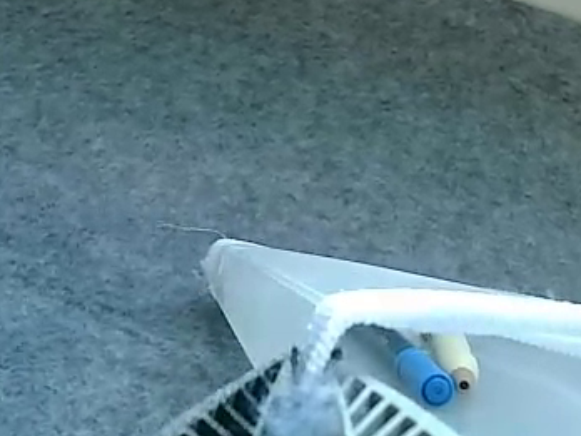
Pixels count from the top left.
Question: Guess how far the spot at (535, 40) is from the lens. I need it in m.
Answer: approx. 0.436 metres

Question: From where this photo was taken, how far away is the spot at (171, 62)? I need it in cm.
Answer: approx. 39.8 centimetres

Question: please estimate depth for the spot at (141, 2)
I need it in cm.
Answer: approx. 42.2 centimetres

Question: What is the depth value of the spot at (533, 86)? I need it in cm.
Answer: approx. 41.5 centimetres

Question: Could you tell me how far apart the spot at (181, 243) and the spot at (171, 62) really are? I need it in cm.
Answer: approx. 11.1 centimetres

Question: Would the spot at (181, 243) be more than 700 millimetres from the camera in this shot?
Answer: no

